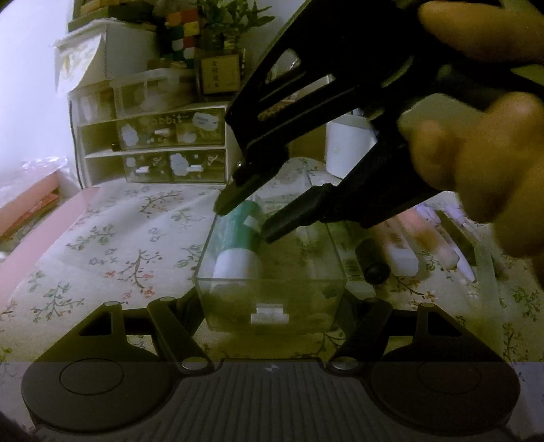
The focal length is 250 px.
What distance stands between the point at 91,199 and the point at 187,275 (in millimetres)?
211

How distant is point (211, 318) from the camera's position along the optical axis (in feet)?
0.405

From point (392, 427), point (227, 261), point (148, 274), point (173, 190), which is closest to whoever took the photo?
point (392, 427)

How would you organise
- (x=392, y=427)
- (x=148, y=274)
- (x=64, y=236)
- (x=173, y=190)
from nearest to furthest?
(x=392, y=427) < (x=148, y=274) < (x=64, y=236) < (x=173, y=190)

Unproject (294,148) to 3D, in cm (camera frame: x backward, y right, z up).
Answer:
(-38.7, 3.4, 13.0)

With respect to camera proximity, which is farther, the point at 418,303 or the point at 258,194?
the point at 258,194

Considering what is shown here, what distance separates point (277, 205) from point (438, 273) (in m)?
0.168

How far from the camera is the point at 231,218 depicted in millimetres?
185

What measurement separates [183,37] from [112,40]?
5.12 inches

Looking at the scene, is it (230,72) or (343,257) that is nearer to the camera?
(343,257)

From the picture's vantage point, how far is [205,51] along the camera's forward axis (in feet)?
0.957

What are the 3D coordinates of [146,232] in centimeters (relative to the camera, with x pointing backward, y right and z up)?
(-21.4, -11.5, -0.1)

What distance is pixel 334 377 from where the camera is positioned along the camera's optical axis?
0.053 metres

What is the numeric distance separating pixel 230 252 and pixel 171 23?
1.164ft

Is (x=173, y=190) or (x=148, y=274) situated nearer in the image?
(x=148, y=274)

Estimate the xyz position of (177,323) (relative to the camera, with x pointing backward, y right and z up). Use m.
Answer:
(-0.079, -0.032, -0.032)

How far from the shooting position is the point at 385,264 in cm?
15.5

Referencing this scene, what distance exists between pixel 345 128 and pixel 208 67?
0.203m

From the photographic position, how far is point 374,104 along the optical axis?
3.86 inches

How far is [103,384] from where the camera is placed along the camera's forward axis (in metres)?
0.043

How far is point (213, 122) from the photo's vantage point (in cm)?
26.1

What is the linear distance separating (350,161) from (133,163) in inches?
11.00

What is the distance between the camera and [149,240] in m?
0.203
